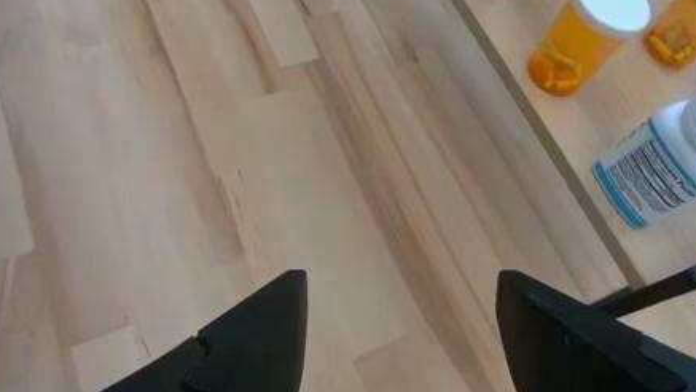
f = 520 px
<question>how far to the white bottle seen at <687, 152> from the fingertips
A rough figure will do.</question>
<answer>Approximately 22cm.</answer>
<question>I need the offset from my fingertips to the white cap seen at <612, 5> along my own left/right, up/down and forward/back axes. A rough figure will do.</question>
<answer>Right by 13cm, up by 6cm and forward by 21cm.</answer>
